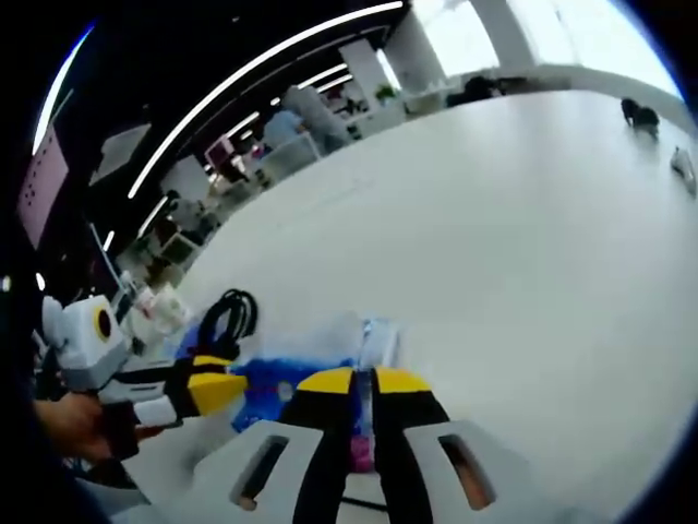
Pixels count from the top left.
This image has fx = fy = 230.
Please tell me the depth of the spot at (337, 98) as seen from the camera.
182.8 in.
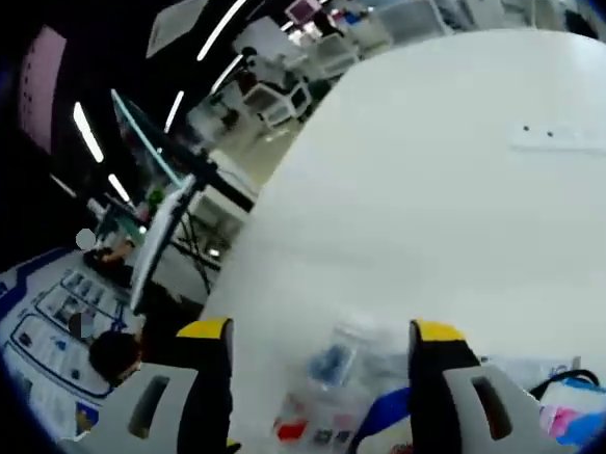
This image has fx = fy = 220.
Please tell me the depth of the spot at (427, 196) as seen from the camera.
7.8 in.
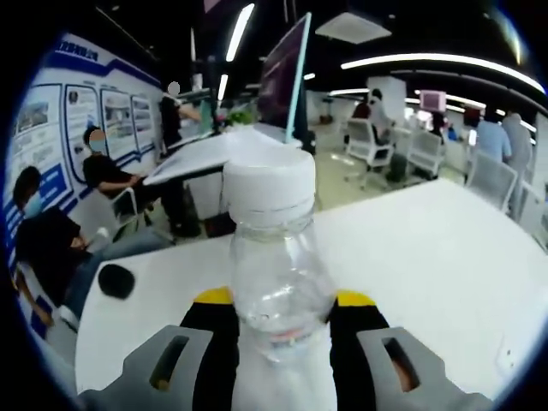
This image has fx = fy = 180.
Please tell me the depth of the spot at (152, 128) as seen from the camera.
113.1 in.
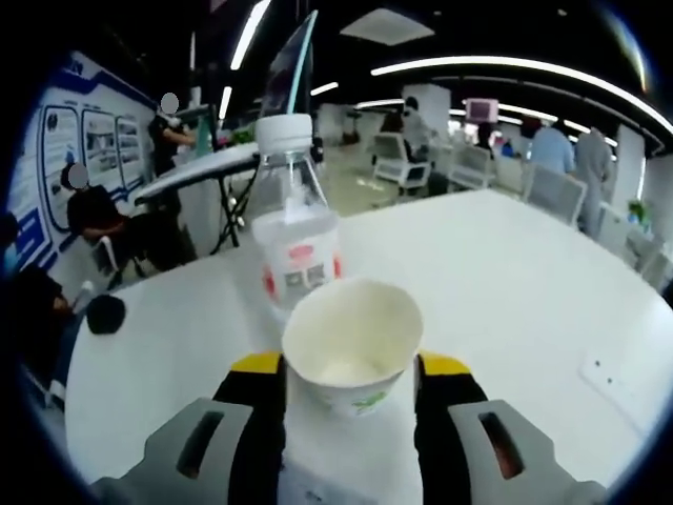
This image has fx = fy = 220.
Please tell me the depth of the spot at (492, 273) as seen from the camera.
10.6 in.
